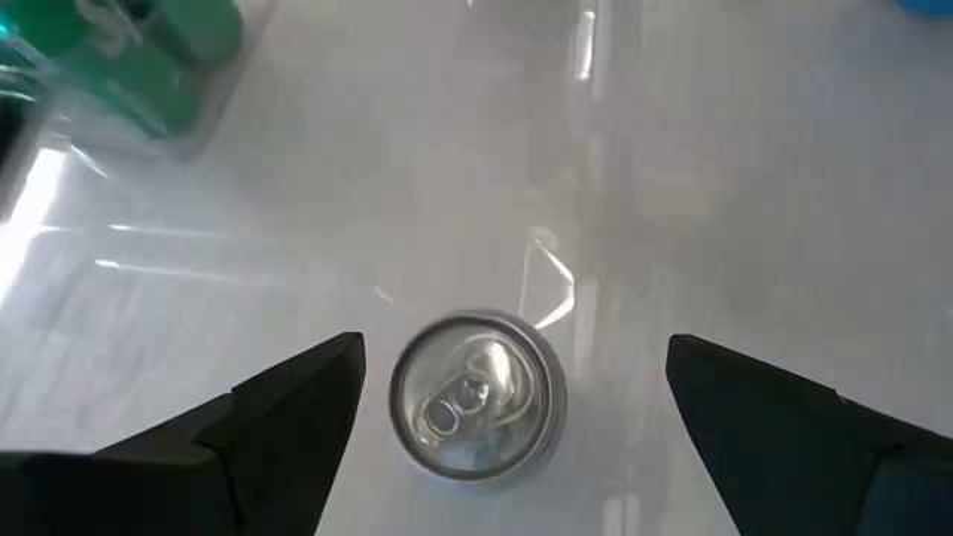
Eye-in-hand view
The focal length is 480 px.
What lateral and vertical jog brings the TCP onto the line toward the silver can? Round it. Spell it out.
One centimetre left, then three centimetres down.
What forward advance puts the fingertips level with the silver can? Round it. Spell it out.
Three centimetres.
